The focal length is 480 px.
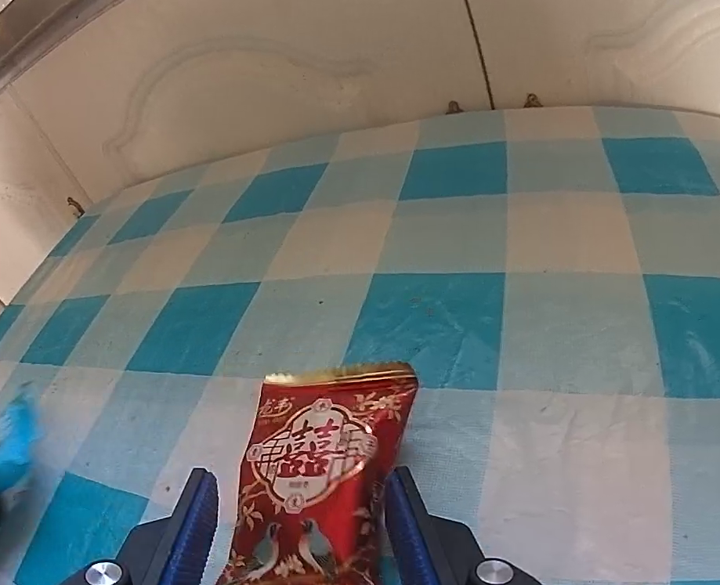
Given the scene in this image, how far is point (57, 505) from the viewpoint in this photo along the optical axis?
0.16m

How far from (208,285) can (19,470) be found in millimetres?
130

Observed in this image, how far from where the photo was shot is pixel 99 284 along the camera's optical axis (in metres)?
0.28

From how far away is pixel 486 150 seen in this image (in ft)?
0.85

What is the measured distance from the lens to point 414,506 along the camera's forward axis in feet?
0.32

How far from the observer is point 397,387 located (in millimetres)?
127

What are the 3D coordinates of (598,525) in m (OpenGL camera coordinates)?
(0.065, -0.058, -0.106)

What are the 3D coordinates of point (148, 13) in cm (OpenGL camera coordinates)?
(-14.6, 21.3, -29.0)

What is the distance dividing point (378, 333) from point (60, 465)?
150 millimetres

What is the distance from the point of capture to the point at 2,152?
1.383 ft

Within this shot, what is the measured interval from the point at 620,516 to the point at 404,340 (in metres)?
0.10

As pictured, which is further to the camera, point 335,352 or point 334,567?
point 335,352

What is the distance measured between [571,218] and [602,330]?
65 mm

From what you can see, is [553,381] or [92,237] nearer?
[553,381]

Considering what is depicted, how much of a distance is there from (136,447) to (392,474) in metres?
0.12

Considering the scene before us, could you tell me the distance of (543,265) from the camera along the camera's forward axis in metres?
0.18

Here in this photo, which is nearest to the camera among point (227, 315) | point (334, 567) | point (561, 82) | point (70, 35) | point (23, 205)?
point (334, 567)

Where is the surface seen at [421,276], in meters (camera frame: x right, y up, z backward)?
(0.025, 0.007, -0.196)

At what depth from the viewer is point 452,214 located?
0.22 meters

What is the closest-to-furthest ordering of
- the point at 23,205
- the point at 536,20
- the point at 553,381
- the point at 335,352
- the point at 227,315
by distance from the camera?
1. the point at 553,381
2. the point at 335,352
3. the point at 227,315
4. the point at 536,20
5. the point at 23,205

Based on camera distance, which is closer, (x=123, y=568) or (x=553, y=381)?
(x=123, y=568)

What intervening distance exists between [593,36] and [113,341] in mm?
328

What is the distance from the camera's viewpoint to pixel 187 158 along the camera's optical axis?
0.39 m
